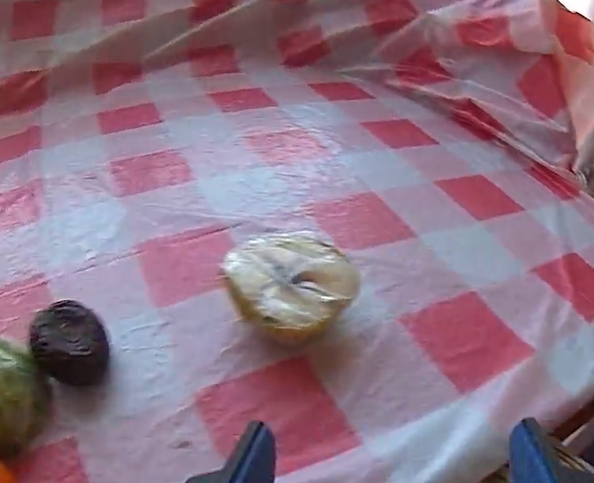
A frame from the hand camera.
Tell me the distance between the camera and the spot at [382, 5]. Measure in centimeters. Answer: About 53.9 centimetres
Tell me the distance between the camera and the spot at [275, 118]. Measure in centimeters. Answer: About 44.2 centimetres
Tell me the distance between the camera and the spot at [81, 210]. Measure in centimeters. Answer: About 30.6 centimetres
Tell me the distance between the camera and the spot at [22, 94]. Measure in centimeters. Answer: About 44.6 centimetres
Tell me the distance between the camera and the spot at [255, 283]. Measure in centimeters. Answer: About 22.0 centimetres
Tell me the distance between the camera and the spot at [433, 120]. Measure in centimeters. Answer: About 48.0 centimetres
